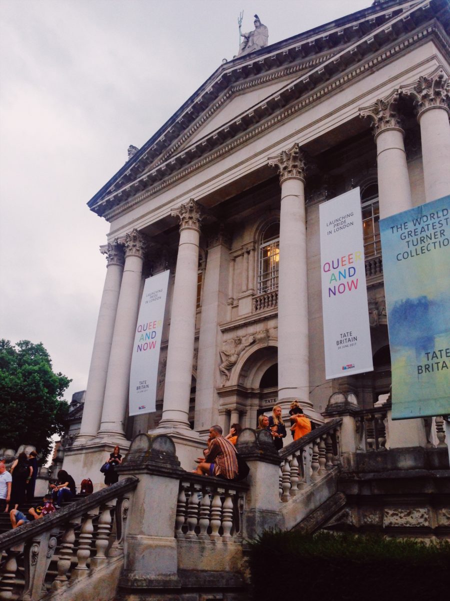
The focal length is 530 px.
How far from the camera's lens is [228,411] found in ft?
61.3

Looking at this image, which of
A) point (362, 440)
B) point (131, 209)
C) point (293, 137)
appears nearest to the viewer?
point (362, 440)

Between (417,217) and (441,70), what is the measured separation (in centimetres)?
860

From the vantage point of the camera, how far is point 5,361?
36469 mm

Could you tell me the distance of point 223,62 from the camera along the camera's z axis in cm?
2088

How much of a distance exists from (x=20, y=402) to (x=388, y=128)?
27.7 meters

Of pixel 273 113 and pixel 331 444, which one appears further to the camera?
pixel 273 113

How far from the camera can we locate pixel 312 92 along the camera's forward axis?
1722 centimetres

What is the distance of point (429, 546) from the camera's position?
6.47m

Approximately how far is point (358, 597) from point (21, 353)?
116 feet

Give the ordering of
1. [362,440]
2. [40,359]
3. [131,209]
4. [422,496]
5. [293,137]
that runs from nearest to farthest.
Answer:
[422,496]
[362,440]
[293,137]
[131,209]
[40,359]

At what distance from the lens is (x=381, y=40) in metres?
15.5

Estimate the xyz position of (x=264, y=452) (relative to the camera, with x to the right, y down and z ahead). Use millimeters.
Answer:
(632, 2442, 8461)

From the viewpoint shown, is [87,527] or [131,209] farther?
[131,209]

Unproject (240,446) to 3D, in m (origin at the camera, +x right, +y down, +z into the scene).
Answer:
(0.25, 2.42, 8.71)

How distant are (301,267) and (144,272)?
10674 millimetres

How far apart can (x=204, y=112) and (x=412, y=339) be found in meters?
16.9

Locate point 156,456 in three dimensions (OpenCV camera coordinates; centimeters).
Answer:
(-95, 217, 733)

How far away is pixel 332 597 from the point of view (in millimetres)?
6375

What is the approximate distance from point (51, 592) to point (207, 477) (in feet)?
8.36

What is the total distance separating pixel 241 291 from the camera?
20.5 metres

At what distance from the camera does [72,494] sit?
1199 cm

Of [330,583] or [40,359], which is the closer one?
[330,583]
